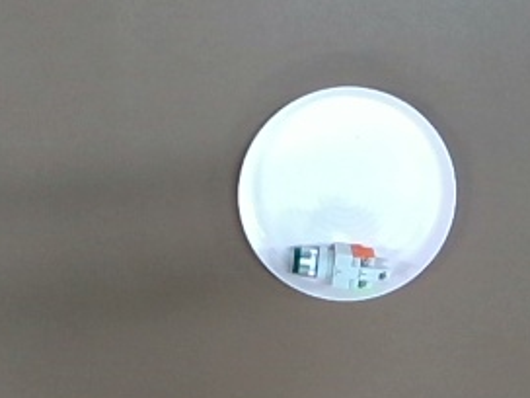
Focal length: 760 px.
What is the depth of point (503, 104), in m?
0.644
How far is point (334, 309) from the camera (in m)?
0.676
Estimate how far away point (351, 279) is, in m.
0.634
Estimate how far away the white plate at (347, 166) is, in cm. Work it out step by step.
Physical size ~ 18.5 cm
Edge pixels: (238, 194), (454, 194)
Apparent size = 454 - 238 = 216 px
Depth = focal length * physical size / apparent size = 760 * 18.5 / 216 = 65.1 cm
